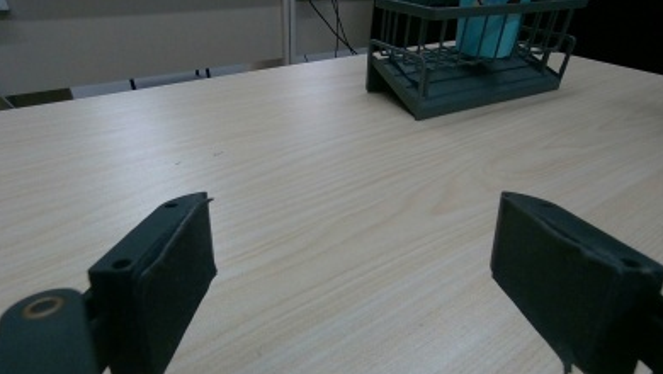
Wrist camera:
[request] What is the depth value of the spot at pixel 294,22? Report lengths in cm. Format: JSON
[reply] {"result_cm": 174.8}
[request] Give me the range from the camera to the spot at pixel 147,254. Report lengths in cm. Format: JSON
[reply] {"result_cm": 6.9}
[request] For the spot at pixel 310,70 and the spot at pixel 344,317, which is farther from the camera? Format: JSON
[reply] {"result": "spot at pixel 310,70"}
[request] Which has the lower depth value, the spot at pixel 396,7 or the spot at pixel 337,22? Format: JSON
[reply] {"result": "spot at pixel 396,7"}
